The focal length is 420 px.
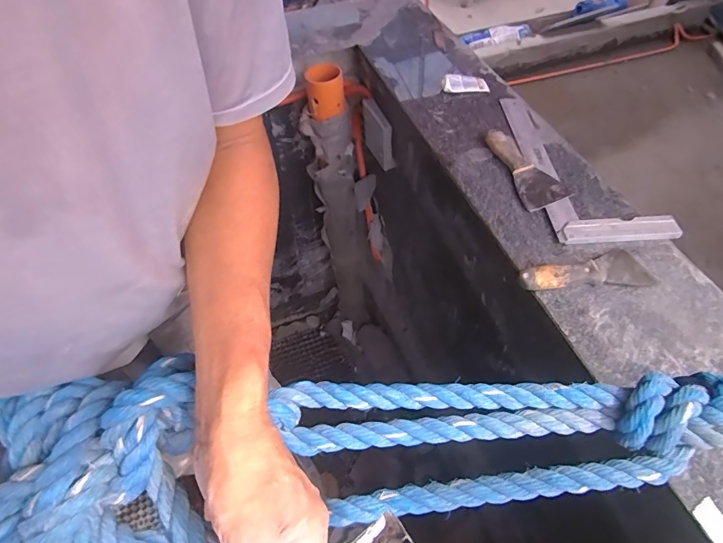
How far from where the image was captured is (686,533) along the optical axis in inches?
16.34

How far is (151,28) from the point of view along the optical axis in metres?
0.189

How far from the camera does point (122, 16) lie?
0.177 meters

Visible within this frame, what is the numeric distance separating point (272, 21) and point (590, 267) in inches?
19.13

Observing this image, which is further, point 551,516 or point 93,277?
point 551,516

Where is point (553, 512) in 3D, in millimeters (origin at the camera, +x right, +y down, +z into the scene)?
(383, 480, 841)

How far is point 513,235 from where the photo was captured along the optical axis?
0.613m

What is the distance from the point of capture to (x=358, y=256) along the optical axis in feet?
4.898

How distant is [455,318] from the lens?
39.31 inches

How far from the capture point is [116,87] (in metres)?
0.192

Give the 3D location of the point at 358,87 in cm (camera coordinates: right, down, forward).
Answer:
(-0.8, -47.3, 108.5)

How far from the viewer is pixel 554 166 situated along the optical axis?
2.297 feet

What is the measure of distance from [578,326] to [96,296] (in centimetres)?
51.1

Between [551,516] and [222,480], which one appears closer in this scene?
[222,480]

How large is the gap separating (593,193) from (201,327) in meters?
0.626

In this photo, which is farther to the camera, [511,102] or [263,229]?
[511,102]

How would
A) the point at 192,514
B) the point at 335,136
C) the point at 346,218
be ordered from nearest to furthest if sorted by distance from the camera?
the point at 192,514
the point at 335,136
the point at 346,218

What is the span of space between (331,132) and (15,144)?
89.5 centimetres

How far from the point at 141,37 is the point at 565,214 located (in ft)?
1.937

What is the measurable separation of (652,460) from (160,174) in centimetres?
42.2

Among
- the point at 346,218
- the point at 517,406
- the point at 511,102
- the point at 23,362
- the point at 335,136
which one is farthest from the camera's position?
the point at 346,218

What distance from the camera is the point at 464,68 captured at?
0.916 m

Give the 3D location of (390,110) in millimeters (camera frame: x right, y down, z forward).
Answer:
(60, -336, 886)
